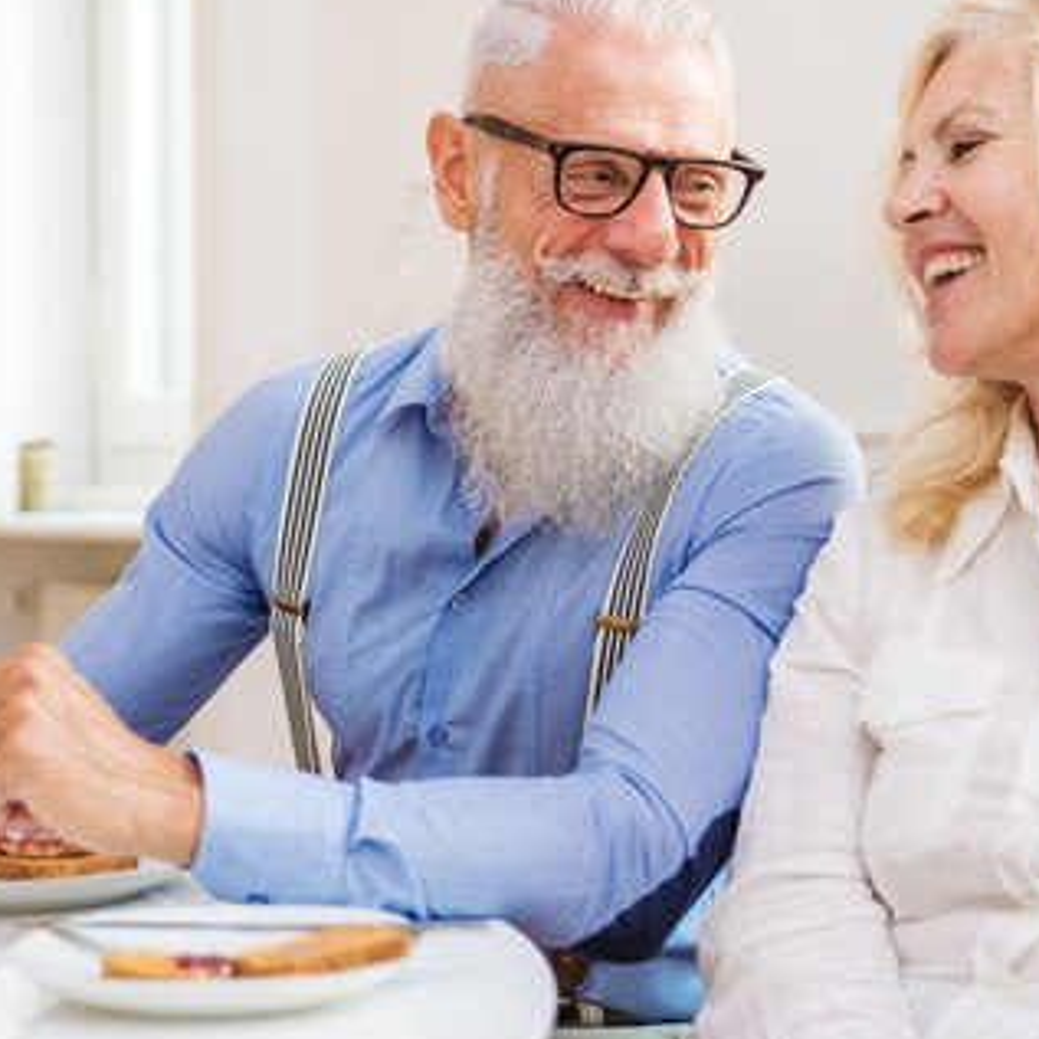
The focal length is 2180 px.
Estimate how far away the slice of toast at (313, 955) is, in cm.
121.2
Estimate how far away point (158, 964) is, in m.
1.20
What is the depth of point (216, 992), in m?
1.17
